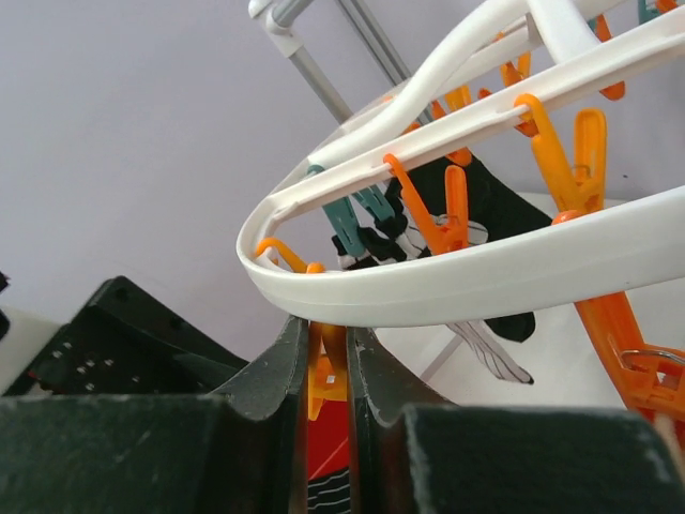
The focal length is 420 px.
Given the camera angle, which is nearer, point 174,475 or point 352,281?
point 174,475

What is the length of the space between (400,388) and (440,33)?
2.297ft

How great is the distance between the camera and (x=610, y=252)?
0.092 metres

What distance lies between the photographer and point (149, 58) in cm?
62.8

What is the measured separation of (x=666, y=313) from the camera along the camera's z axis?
1.549ft

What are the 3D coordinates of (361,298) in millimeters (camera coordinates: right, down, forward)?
(5, 11, 118)

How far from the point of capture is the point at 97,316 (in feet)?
0.717

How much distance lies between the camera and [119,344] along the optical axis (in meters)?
0.223

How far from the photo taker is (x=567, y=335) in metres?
0.532

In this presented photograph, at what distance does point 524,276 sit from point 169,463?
0.089m

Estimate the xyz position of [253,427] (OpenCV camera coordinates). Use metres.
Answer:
(-0.009, 0.017, 0.042)

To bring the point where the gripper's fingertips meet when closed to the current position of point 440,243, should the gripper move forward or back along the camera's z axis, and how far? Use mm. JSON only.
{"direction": "forward", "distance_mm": 62}

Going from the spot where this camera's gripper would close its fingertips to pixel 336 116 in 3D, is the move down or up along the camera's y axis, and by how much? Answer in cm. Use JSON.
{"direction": "up", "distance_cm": 18.6}

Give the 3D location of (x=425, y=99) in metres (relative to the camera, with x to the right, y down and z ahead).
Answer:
(0.052, -0.101, 0.261)

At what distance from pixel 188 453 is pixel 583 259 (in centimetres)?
9.3

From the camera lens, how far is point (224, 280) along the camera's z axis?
2.463 feet

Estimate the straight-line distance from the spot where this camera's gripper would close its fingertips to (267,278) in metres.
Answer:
0.027

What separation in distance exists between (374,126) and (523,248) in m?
0.202

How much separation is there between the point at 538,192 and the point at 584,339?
1.138 feet

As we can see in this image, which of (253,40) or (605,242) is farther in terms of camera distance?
(253,40)

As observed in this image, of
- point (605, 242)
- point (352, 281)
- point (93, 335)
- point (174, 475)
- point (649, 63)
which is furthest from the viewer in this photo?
point (93, 335)

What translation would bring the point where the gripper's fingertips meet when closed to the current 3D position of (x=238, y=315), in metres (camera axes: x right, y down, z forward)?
(-0.189, 0.081, 0.627)

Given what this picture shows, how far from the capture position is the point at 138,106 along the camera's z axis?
63.5cm

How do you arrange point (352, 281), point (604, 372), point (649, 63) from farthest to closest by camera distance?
point (604, 372), point (649, 63), point (352, 281)

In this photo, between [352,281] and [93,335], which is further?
[93,335]

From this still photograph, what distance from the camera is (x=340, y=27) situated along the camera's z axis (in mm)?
741

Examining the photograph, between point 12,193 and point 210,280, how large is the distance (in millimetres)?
310
